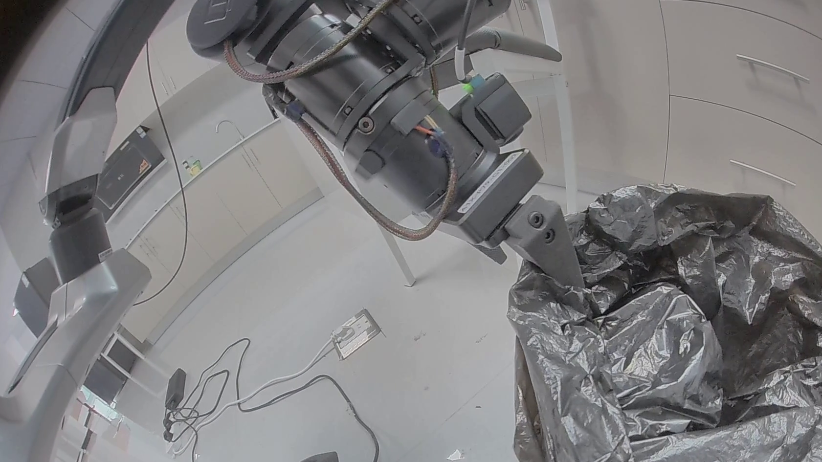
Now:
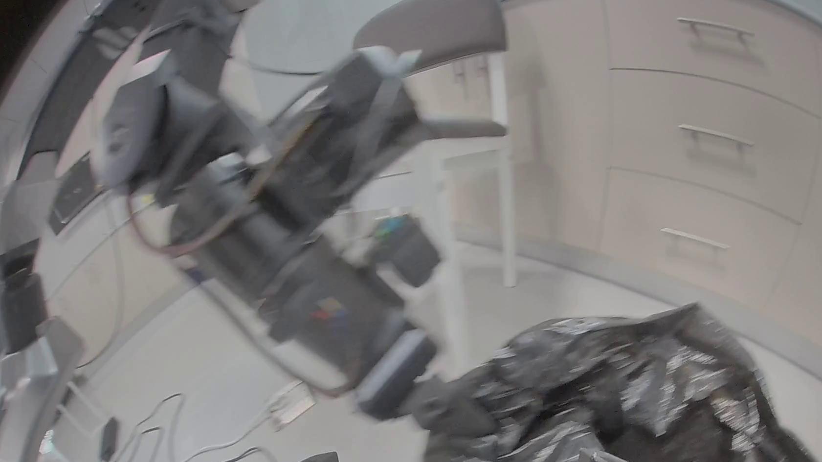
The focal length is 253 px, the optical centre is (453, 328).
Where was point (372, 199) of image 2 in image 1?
hidden
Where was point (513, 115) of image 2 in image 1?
[565, 45]
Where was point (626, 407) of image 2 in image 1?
[717, 282]
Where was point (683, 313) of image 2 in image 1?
[758, 205]
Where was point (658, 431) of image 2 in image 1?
[746, 319]
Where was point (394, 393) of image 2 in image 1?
[496, 216]
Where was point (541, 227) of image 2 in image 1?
[602, 158]
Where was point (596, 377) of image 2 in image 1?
[684, 252]
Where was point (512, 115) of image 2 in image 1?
[563, 45]
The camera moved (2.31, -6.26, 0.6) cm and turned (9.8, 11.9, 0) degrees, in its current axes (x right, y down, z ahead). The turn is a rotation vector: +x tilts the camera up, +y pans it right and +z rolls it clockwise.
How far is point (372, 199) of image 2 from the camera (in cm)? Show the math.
Match in image 1: hidden, so can't triangulate
Depth by eye ≈ 29.2 cm
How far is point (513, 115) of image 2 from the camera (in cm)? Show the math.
Match in image 1: (565, 45)
Lens distortion: too large to triangulate
Depth by eye ≈ 53.4 cm
